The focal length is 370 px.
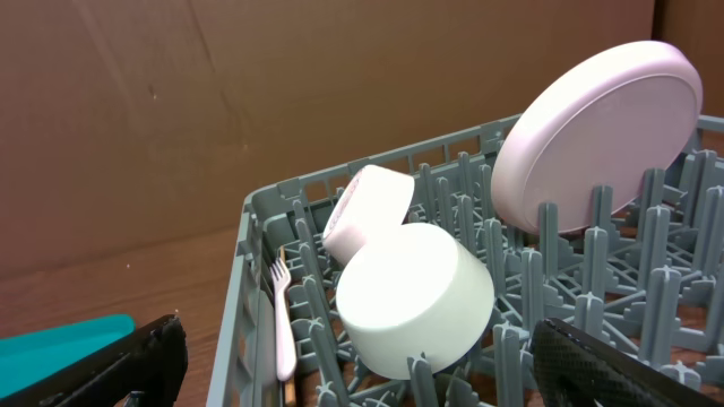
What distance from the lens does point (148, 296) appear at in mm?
494

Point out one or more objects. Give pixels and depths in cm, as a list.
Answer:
- thin plastic fork (281, 317): 33.5 cm

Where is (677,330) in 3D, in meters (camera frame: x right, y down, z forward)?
(0.229, 0.093, 0.261)

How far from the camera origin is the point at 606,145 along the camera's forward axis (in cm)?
28.8

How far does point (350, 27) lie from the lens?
20.83 inches

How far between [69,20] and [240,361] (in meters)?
0.542

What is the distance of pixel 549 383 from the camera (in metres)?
0.087

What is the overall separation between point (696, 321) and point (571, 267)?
0.091m

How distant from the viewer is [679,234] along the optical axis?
0.350 metres

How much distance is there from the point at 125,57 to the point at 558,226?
1.948ft

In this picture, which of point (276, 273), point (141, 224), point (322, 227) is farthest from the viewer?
point (141, 224)

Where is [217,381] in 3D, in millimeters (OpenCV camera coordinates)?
(-78, 99, 201)

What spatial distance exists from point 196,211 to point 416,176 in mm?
391

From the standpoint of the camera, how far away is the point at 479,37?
1.811ft

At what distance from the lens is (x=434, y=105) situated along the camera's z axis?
1.925 feet

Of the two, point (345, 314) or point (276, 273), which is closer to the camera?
point (345, 314)

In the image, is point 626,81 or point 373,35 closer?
point 626,81

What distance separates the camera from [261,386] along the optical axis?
25.3 cm
